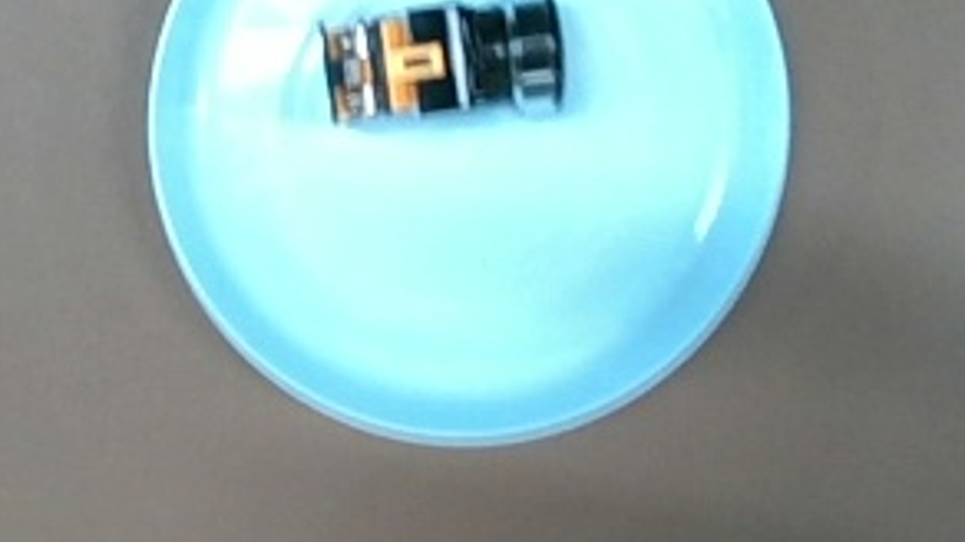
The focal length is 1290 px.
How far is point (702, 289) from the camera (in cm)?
38.2
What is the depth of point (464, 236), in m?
0.389
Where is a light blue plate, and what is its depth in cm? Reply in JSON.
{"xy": [487, 275], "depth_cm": 39.1}
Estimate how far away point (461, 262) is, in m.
0.390
